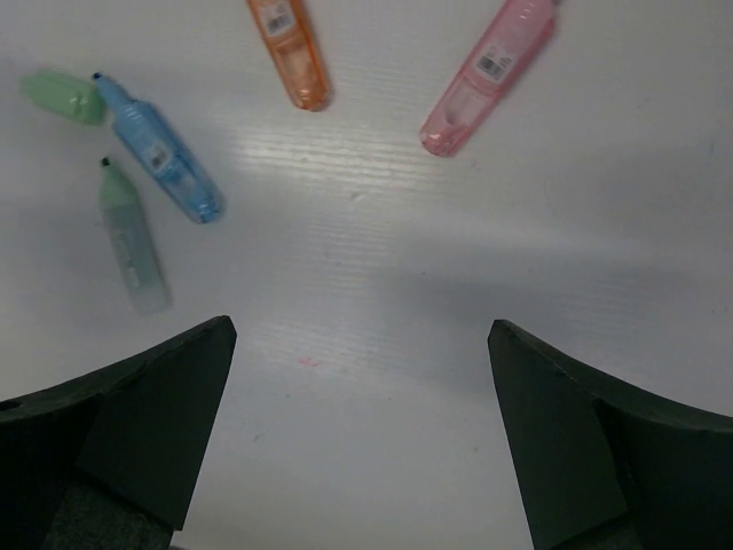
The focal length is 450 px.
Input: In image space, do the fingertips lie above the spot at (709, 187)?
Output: No.
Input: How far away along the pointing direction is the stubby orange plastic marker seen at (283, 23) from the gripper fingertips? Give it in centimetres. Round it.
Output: 17 centimetres.
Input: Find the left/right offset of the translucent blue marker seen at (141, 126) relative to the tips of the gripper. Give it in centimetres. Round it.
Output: Left by 13 centimetres.
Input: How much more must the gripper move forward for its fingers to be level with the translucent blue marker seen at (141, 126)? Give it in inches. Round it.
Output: 6 inches.
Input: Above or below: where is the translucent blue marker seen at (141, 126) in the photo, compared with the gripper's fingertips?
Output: Above.
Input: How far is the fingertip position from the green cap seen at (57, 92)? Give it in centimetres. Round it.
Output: 26 centimetres.
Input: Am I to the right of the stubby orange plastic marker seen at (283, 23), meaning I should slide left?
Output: Yes.
